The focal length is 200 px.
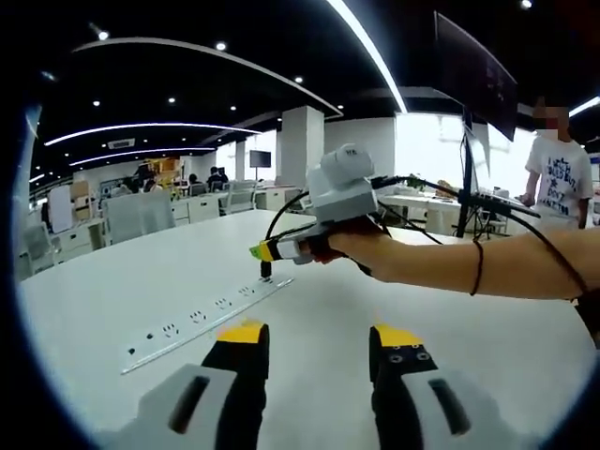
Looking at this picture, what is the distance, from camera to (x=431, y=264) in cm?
16.6

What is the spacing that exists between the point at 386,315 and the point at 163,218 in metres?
1.26

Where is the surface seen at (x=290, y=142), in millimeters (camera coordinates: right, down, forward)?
(-549, -1897, 3935)

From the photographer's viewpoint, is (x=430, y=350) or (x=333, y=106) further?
(x=333, y=106)

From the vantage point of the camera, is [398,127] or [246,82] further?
[398,127]

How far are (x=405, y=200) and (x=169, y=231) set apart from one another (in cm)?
187.4

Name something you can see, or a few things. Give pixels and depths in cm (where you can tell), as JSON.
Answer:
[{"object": "white T-shirt", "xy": [560, 168]}, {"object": "stand", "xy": [468, 171], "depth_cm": 55.4}, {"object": "black cable", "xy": [284, 209]}, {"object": "white table", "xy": [451, 337], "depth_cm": 15.7}, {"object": "white power strip", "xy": [202, 313], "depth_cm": 20.5}]

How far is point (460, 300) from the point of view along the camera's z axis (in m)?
0.22

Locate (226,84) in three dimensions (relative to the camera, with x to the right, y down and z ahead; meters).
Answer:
(-1.659, -2.716, 2.638)

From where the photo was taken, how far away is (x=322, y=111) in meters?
4.21

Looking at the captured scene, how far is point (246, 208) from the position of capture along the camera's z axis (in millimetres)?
2499

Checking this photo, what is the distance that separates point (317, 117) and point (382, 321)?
451.8cm

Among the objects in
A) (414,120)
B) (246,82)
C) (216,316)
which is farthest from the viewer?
(414,120)

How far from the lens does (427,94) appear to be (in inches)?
104.46

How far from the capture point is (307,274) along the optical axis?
32.7cm

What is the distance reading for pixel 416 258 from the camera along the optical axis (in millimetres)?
174

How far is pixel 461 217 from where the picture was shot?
66.7 centimetres

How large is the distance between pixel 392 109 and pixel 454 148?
1686 mm
